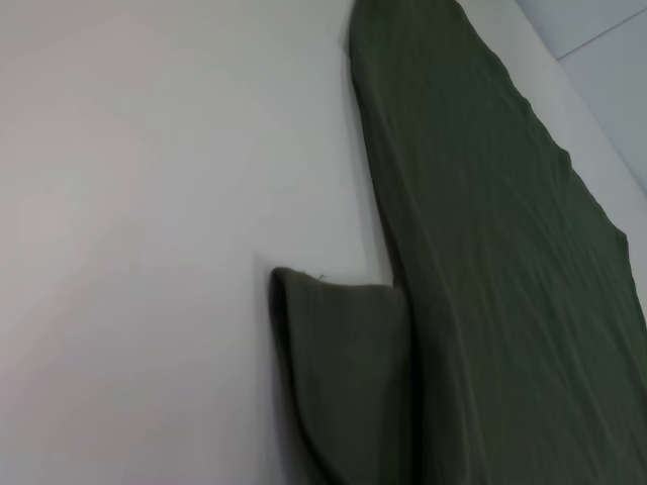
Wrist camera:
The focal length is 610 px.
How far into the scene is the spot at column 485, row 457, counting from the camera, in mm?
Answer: 284
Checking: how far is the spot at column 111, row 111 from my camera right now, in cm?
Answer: 19.4
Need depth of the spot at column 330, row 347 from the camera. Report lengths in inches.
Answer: 9.1
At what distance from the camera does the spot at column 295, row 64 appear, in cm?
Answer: 30.4
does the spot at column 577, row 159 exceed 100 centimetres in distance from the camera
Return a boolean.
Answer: false
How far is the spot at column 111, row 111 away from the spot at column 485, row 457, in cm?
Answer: 21.7
